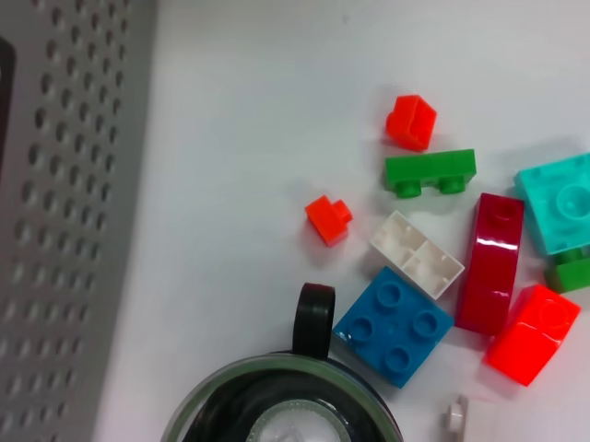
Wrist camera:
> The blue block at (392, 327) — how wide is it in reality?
3.0 centimeters.
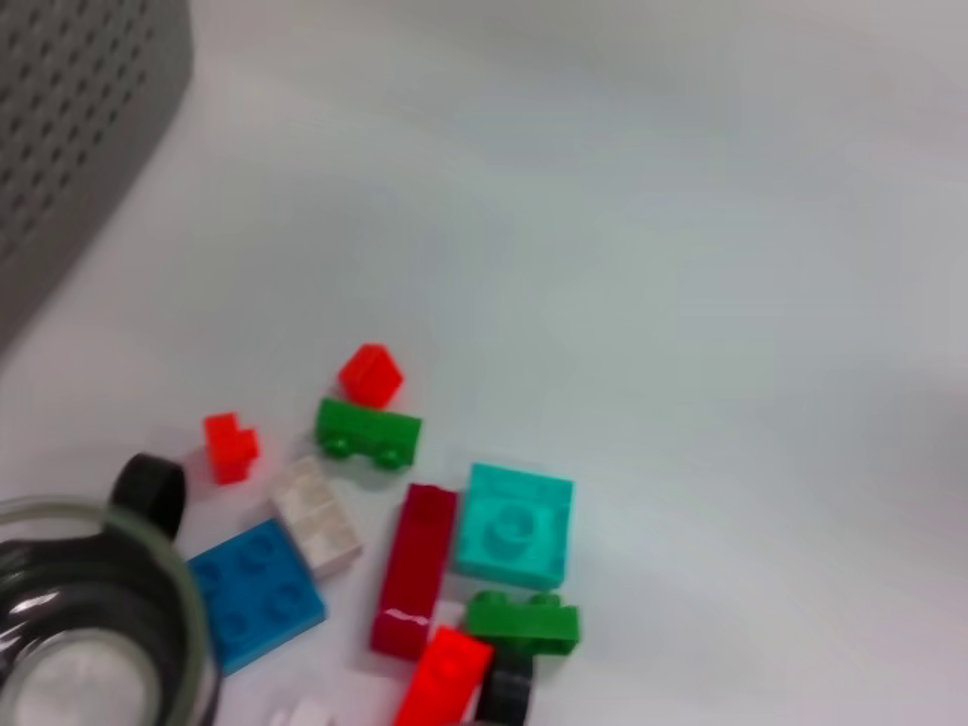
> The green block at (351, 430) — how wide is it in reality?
1.5 centimeters.
